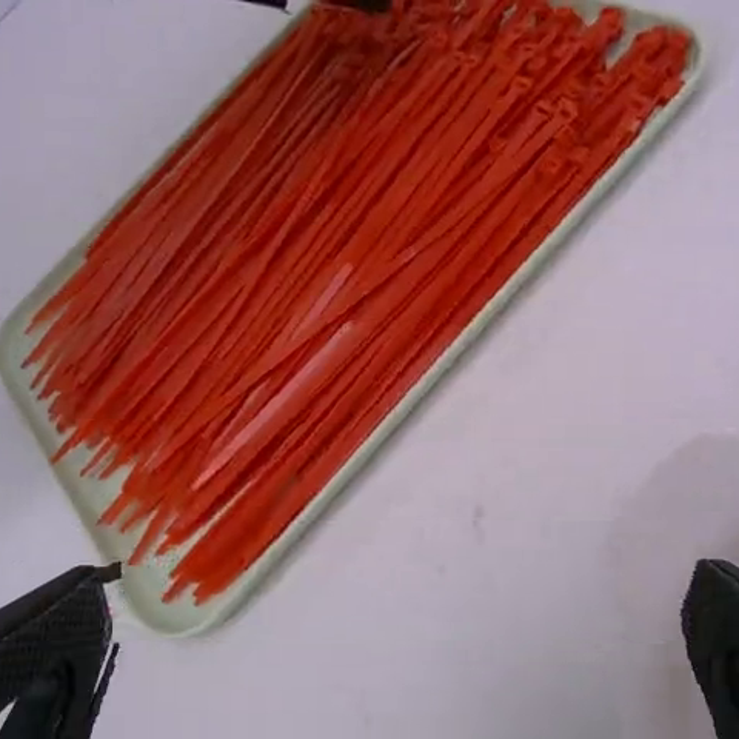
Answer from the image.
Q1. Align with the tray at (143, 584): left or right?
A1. left

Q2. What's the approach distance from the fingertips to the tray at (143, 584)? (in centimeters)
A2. 13.8

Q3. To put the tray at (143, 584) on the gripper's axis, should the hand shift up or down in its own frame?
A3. down

